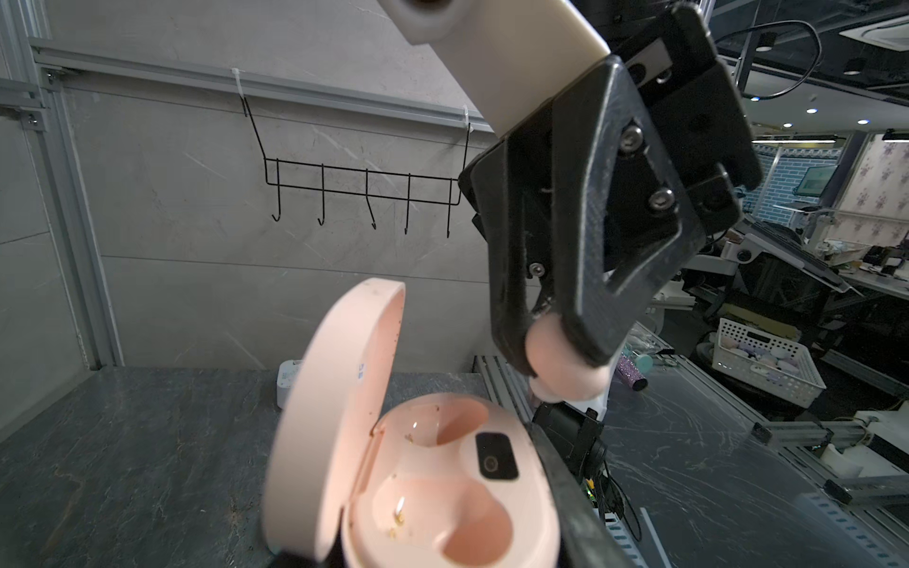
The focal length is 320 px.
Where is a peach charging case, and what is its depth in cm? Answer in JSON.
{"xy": [433, 497], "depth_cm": 6.3}
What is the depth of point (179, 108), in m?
0.52
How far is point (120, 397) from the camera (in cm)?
52.0
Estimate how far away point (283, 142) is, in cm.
56.2
